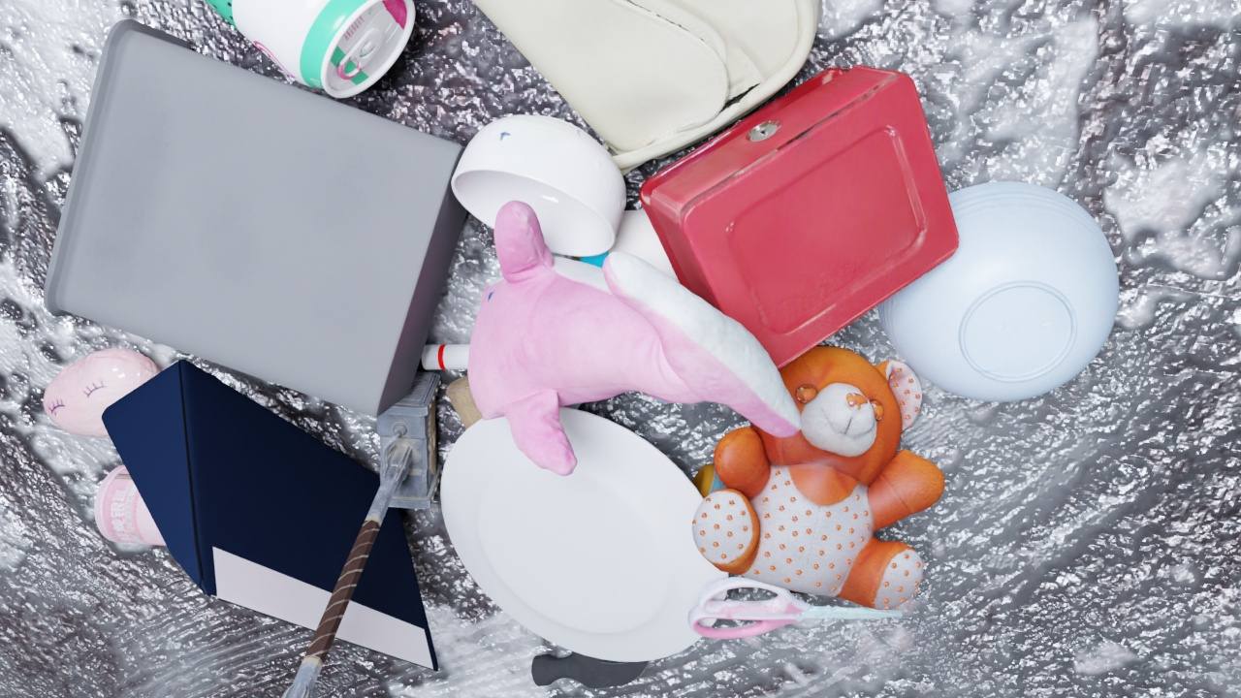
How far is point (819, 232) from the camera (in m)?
0.49
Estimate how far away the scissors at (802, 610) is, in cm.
66.2
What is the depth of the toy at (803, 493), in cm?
60.5
